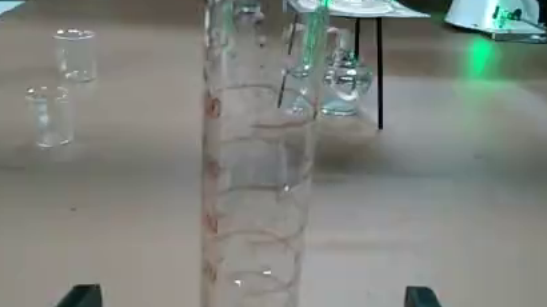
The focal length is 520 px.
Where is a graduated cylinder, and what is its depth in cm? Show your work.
Location: (259, 132)
Endpoints: (203, 118), (317, 120)
Apparent span = sqrt((317 - 203)^2 + (120 - 118)^2) = 114 px
Physical span: about 3.1 cm
Depth = focal length * physical span / apparent span = 520 * 3.1 / 114 = 14.1 cm
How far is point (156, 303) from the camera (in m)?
0.311
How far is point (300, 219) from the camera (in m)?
0.153
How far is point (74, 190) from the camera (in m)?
0.423
